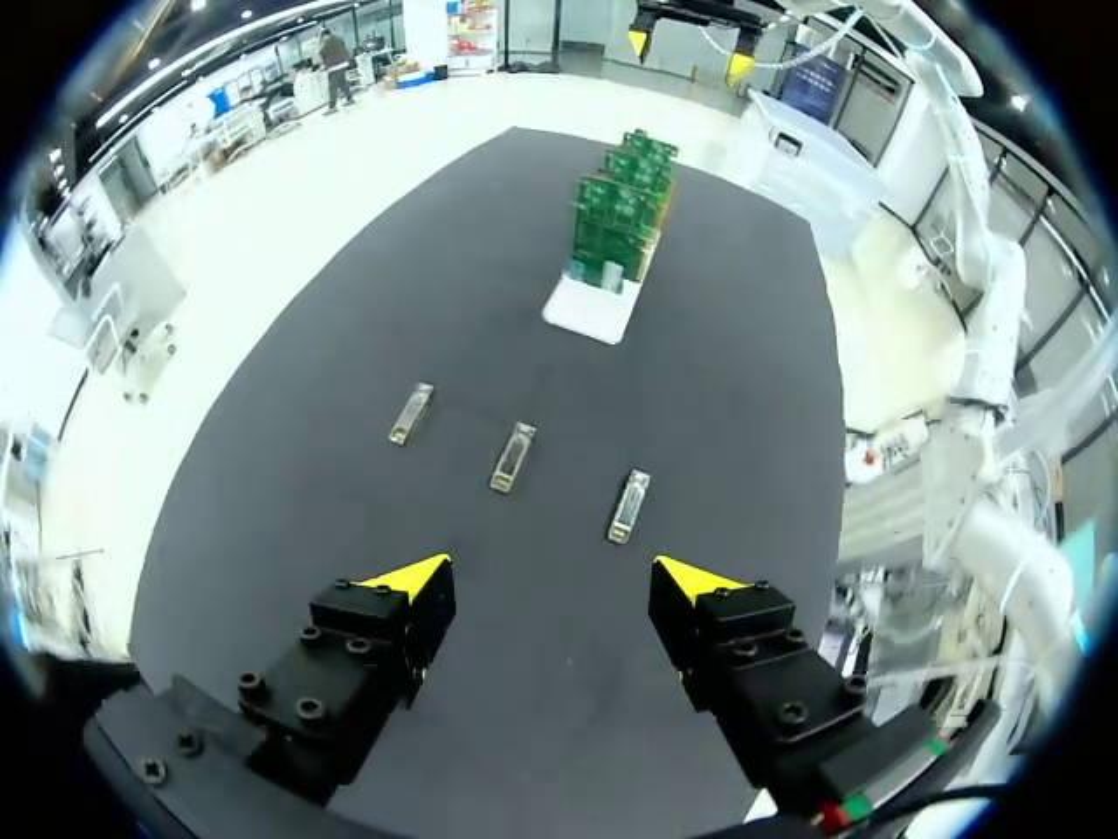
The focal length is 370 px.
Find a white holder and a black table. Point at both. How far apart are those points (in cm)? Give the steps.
White holder: pixel (593, 313), depth ≈ 36.5 cm
Black table: pixel (351, 526), depth ≈ 25.4 cm
Gap across the image ≈ 28.1 cm
Depth gap = 36.5 - 25.4 = 11.1 cm
Straight-line distance = √(gap across the image² + depth gap²) = √(28.1² + 11.1²) = 30.2 cm
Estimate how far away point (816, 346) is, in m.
0.387
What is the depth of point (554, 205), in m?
0.465
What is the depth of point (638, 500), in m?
0.281
